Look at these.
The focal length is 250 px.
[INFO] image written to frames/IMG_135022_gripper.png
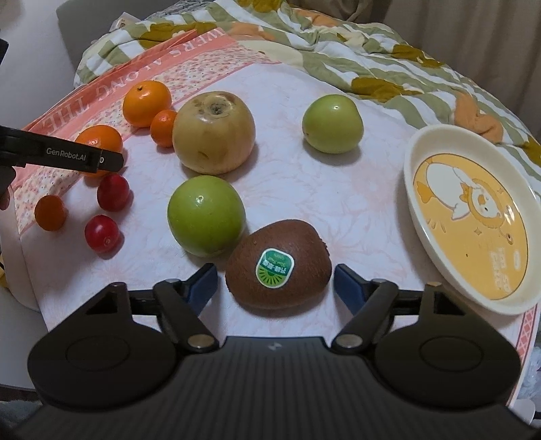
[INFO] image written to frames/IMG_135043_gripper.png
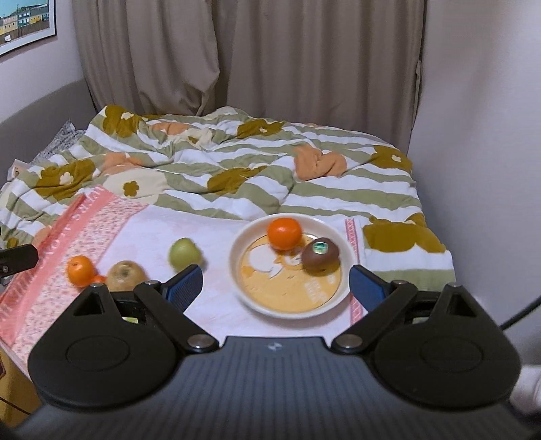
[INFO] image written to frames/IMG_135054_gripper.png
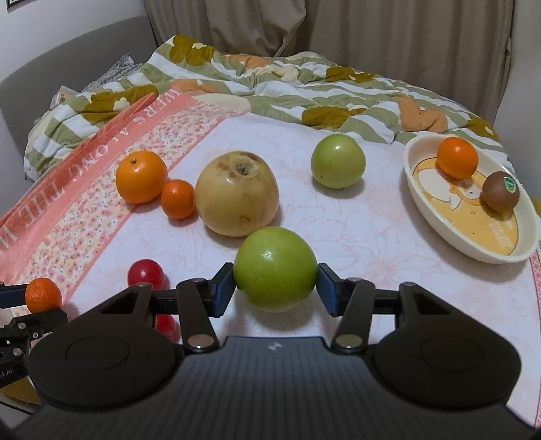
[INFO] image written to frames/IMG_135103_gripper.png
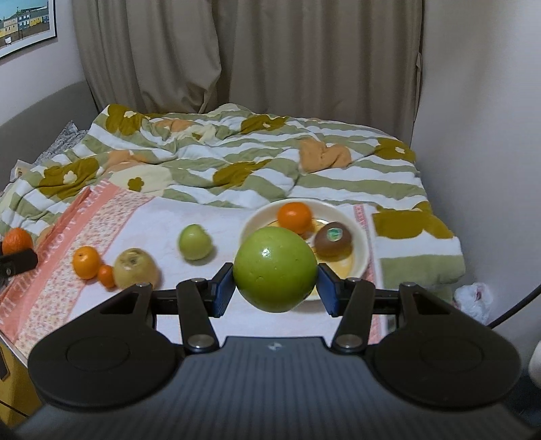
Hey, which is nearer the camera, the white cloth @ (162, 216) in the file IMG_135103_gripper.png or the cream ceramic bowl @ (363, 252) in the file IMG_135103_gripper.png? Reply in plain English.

Pretty sure it's the cream ceramic bowl.

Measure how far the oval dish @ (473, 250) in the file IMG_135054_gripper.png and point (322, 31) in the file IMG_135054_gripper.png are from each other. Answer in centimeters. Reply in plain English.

roughly 135.1 centimeters

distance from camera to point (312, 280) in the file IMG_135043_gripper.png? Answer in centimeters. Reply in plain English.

Around 37.7 centimeters.

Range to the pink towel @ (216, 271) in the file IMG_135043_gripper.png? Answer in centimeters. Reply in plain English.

The camera is 39.4 centimeters from the pink towel @ (216, 271) in the file IMG_135043_gripper.png.

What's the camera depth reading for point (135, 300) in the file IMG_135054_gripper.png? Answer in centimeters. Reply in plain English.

Close to 8.1 centimeters.

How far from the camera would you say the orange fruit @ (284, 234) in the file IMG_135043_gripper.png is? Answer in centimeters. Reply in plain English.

40.3 centimeters, roughly.

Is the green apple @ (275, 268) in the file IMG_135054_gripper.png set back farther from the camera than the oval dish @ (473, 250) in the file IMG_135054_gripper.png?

No

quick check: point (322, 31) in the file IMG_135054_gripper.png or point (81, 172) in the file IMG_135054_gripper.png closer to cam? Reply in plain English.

Point (81, 172) in the file IMG_135054_gripper.png is nearer.

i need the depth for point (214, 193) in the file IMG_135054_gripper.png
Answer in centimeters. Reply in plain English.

Estimated at 18.5 centimeters.

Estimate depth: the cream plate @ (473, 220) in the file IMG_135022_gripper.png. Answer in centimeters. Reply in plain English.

About 18.4 centimeters from the camera.

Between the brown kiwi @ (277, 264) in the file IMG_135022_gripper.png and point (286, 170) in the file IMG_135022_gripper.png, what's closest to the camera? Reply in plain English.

Looks like the brown kiwi @ (277, 264) in the file IMG_135022_gripper.png.

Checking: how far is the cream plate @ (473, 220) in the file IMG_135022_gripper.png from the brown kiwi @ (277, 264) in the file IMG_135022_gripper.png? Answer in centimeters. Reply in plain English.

About 19.6 centimeters apart.

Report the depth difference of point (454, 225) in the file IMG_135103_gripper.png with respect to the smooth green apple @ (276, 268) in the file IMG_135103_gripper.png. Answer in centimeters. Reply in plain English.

Around 67.4 centimeters deeper.

